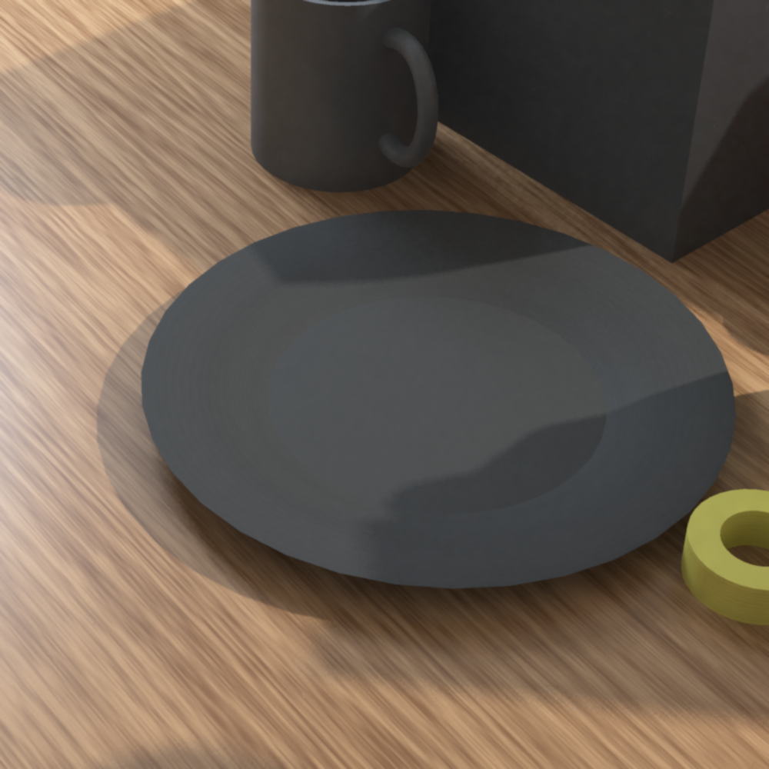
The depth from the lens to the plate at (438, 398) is 88.8 centimeters.
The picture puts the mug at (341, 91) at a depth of 97.8 centimeters.
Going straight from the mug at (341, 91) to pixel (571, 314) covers 15.7 centimeters.
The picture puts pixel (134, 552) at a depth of 81.2 centimeters.
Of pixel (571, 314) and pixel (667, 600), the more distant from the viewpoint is pixel (571, 314).
